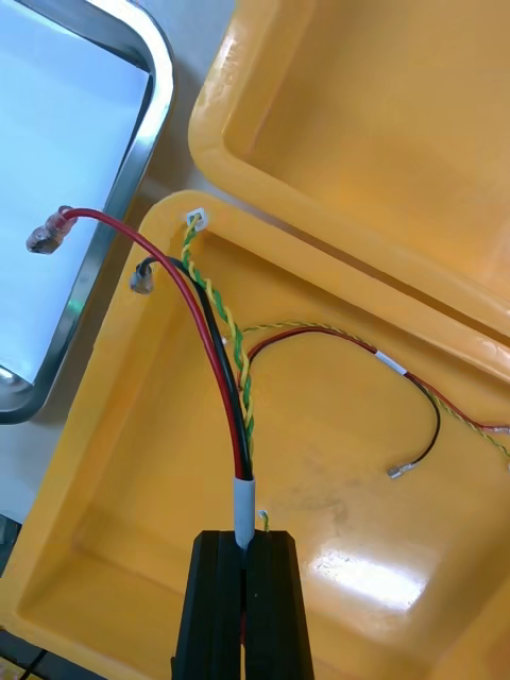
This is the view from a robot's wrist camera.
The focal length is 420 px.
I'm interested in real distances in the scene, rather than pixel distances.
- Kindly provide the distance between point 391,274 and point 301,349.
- About 9.2 cm.
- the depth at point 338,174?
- About 24.1 cm.
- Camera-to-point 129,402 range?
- About 28.7 cm.
